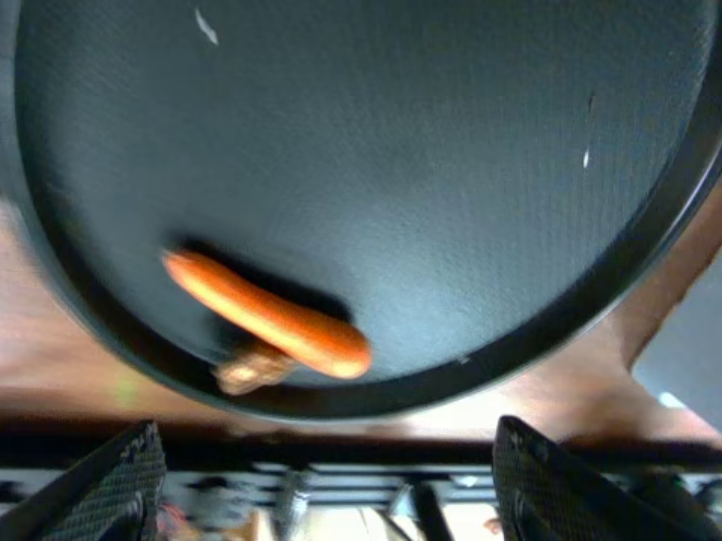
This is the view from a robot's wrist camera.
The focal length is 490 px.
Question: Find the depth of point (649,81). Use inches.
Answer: 10.3

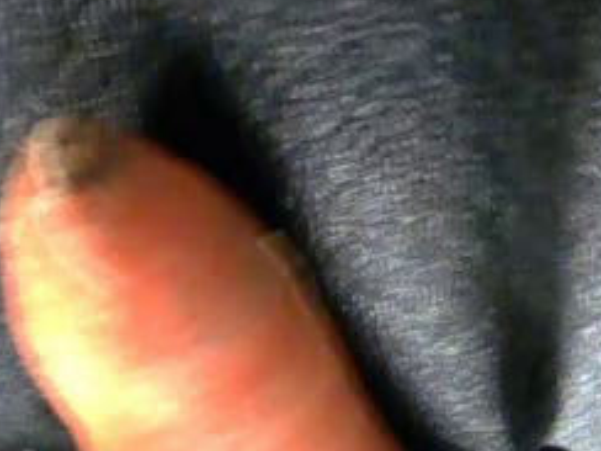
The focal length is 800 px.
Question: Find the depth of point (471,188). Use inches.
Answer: 2.8

